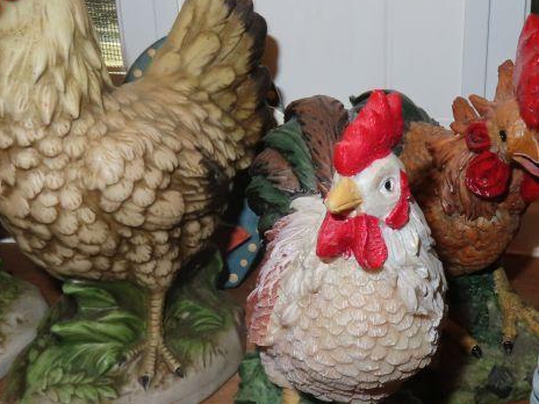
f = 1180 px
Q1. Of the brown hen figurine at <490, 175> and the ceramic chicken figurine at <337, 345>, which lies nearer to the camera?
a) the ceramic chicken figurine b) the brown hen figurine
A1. a

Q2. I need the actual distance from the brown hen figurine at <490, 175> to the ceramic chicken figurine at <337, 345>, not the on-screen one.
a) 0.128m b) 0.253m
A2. a

